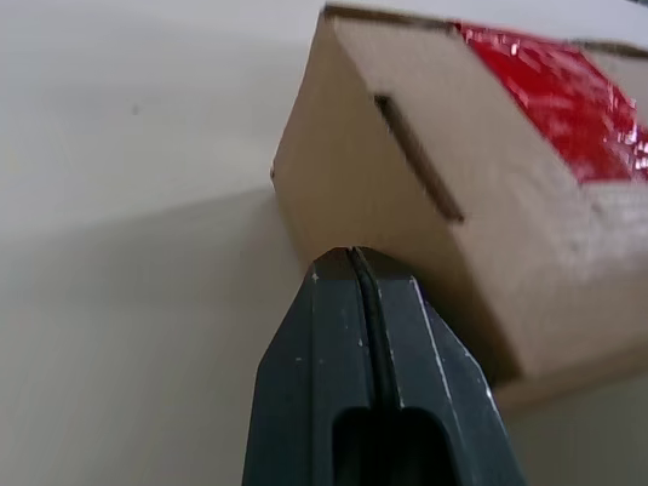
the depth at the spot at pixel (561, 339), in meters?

0.076 meters

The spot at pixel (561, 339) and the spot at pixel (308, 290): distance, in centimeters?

4.1 centimeters

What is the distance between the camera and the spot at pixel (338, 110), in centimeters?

10.6 centimeters

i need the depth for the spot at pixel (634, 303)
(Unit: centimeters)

8.8 centimeters

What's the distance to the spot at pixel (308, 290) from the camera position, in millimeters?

79 millimeters

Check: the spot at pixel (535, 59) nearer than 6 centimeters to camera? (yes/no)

No

